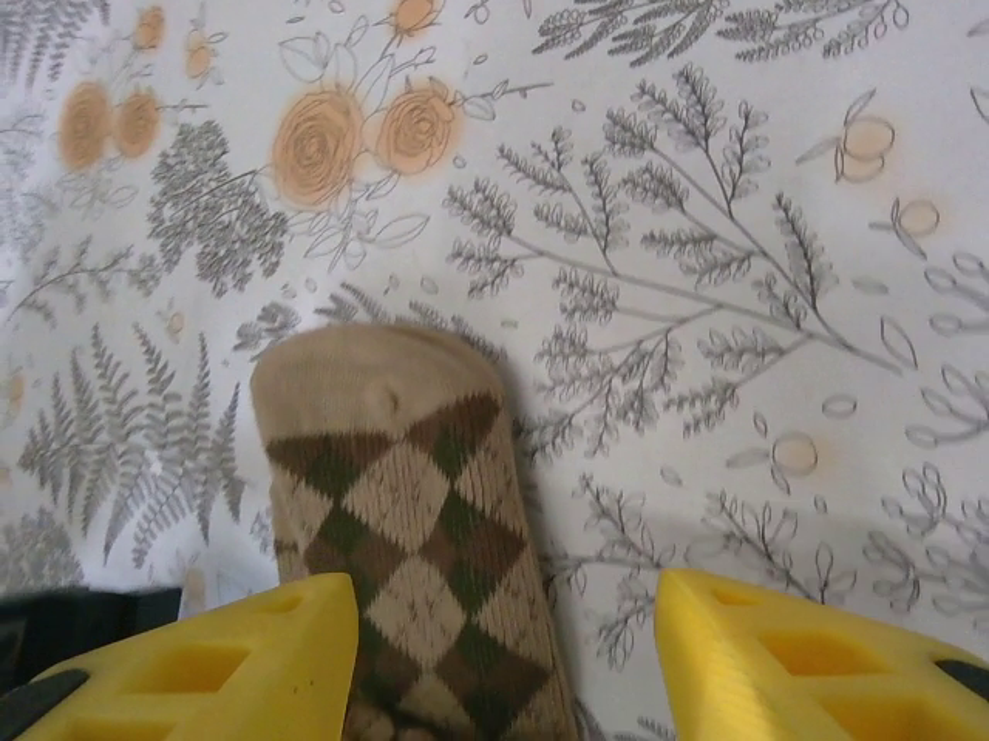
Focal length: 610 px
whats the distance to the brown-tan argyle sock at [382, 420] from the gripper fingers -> 8.1 cm, roughly.
